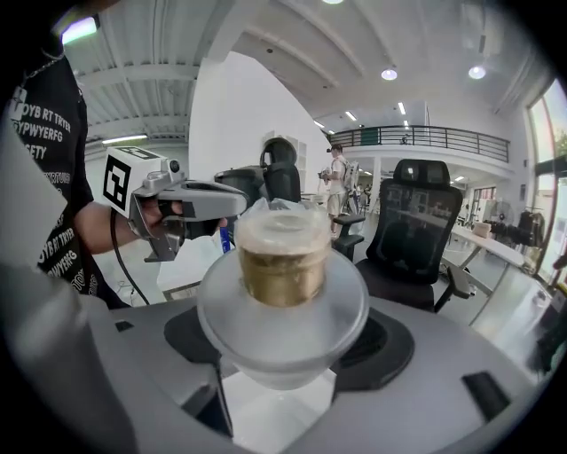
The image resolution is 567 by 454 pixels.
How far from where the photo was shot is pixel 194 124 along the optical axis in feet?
3.131

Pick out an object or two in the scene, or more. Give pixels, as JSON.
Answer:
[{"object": "bottle", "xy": [281, 266]}]

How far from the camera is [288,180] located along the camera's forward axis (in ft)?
2.039

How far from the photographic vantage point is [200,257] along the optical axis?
758 millimetres

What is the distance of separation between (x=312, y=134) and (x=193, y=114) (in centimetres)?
293.6

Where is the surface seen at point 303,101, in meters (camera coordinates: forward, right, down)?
(4.596, 0.838, -5.573)

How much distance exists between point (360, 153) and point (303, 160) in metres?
3.728

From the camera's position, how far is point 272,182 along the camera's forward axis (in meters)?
0.787

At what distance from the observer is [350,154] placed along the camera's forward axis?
501.4 centimetres

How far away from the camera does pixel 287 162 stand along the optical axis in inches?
23.36

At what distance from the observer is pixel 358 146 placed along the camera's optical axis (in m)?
4.648

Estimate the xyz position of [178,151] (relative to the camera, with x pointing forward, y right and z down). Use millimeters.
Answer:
(2984, -3024, -2174)

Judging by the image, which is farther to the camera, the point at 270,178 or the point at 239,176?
the point at 239,176

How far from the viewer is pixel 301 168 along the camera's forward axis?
2.779 metres

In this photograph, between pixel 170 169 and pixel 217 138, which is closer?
pixel 170 169

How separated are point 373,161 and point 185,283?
645.9 centimetres

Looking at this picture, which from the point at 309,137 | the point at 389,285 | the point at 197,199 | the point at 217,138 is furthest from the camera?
the point at 309,137

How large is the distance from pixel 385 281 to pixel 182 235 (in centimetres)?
88.0
